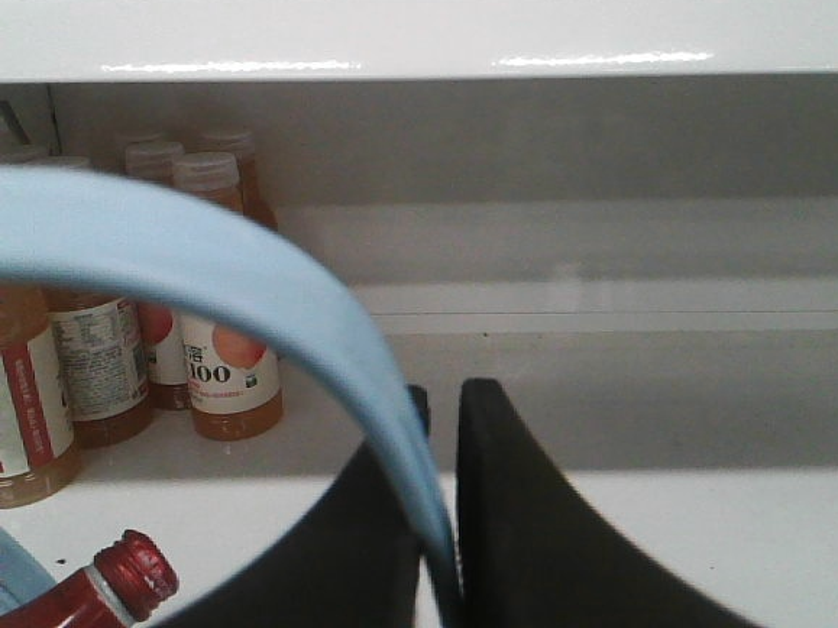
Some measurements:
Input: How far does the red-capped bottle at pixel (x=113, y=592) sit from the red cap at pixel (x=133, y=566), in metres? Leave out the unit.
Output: 0.012
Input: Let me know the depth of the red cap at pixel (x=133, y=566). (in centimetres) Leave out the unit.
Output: 28.9
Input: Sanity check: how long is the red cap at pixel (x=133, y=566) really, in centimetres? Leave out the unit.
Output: 3.0
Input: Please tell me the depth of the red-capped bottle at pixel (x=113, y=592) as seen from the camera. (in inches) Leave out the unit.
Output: 11.2
